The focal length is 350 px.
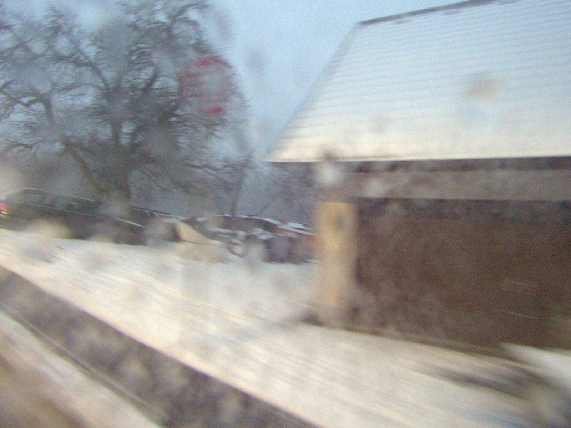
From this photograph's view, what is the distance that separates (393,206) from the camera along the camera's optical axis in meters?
5.79

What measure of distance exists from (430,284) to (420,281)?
0.51 feet

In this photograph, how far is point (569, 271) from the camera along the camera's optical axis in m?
4.75

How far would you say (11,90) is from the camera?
12.4m

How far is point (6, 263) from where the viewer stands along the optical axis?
629 cm

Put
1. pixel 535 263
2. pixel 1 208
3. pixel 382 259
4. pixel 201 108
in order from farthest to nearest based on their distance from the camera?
1. pixel 1 208
2. pixel 382 259
3. pixel 535 263
4. pixel 201 108

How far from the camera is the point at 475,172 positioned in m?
5.09

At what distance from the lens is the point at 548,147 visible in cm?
417

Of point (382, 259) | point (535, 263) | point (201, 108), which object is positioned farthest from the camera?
point (382, 259)

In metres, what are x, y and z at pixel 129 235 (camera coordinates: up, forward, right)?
(-0.72, 12.48, -5.49)

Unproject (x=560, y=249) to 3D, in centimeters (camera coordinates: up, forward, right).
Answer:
(-48, 480, 383)

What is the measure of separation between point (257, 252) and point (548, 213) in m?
9.50

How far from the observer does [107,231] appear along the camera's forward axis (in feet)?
38.9

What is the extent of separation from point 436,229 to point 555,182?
1.64 m

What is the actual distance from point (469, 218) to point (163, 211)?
16.8 m

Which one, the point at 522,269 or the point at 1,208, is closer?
the point at 522,269

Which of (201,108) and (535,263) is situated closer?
(201,108)

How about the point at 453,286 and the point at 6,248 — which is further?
the point at 6,248

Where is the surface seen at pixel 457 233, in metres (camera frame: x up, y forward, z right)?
(-0.29, 5.37, 2.66)

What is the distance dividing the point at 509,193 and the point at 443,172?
3.02ft

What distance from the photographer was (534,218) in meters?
4.94

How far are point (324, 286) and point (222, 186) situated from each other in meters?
6.56

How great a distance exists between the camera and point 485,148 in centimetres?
445
